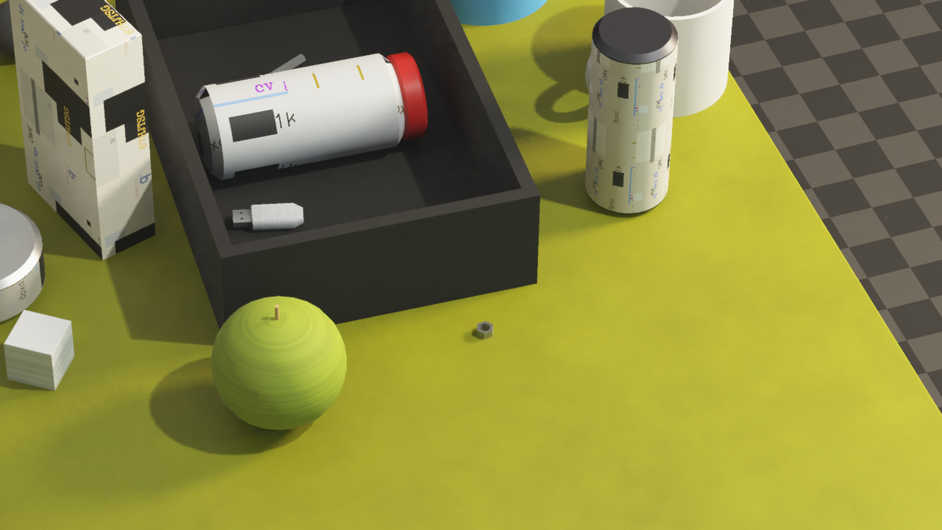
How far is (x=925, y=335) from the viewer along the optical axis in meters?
3.206

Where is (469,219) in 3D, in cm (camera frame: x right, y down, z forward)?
(-0.1, -2.8, 211.1)

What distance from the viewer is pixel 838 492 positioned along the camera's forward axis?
6.703 feet

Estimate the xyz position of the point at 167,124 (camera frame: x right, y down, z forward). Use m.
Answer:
(-0.191, -0.088, 2.181)

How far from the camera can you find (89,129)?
6.899 ft

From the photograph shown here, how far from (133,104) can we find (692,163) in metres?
0.377

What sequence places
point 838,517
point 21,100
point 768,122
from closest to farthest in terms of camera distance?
1. point 838,517
2. point 21,100
3. point 768,122

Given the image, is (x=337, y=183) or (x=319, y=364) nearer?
(x=319, y=364)

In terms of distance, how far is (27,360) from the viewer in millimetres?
2084

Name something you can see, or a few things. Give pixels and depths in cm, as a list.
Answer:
- can [631,110]: 214.6 cm
- box [85,118]: 210.0 cm

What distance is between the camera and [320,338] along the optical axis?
2037 mm

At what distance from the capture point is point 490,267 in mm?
2145

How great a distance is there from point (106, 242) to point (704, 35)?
40.8cm

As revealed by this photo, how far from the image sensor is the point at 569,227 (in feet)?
7.232

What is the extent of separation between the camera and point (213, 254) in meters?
2.097

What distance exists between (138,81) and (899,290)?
130.3cm

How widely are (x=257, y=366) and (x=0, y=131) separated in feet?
1.097

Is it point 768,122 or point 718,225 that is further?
point 768,122
